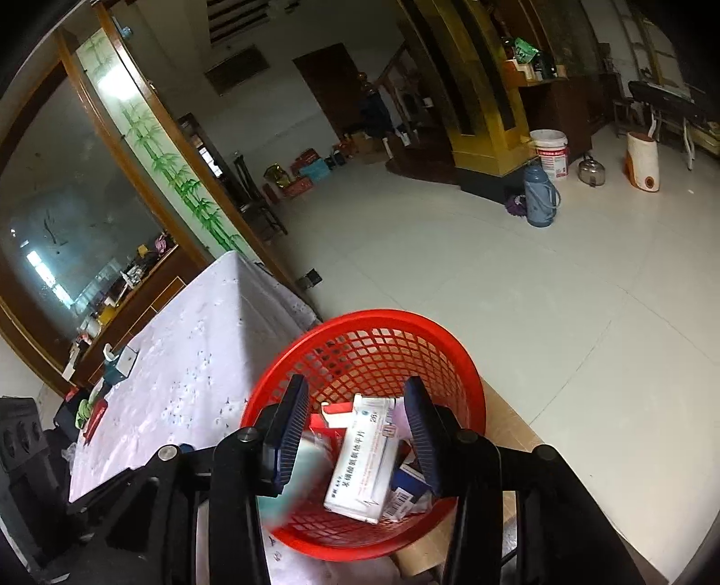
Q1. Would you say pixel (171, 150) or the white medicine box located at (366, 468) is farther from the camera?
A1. Pixel (171, 150) is further away.

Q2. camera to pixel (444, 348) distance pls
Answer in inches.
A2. About 7.8 inches.

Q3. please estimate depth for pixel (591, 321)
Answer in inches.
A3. 32.7 inches, roughly.

